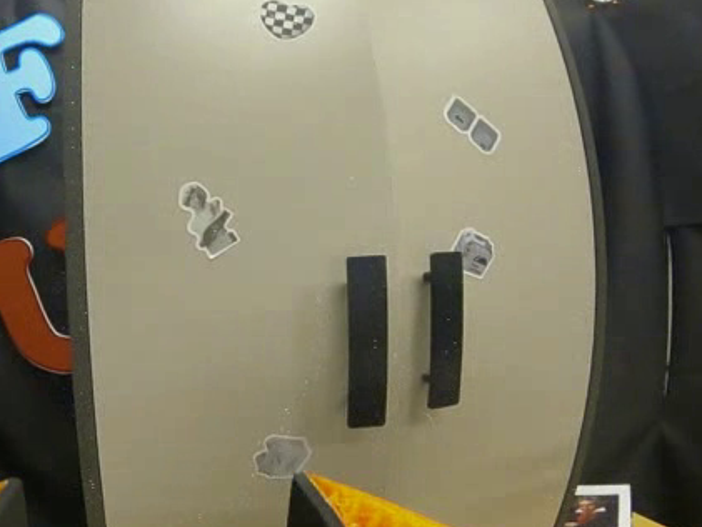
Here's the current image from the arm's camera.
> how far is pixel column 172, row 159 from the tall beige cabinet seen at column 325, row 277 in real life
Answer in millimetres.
Close to 165 mm.
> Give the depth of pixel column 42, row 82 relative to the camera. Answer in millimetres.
Pixel column 42, row 82 sits about 845 mm away.
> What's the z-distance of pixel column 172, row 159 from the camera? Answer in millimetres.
I'd estimate 403 mm.
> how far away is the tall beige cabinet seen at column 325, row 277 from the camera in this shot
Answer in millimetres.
Estimated at 444 mm.
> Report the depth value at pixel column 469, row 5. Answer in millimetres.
498 mm, roughly.
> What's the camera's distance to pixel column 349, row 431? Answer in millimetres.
It's roughly 453 mm from the lens.
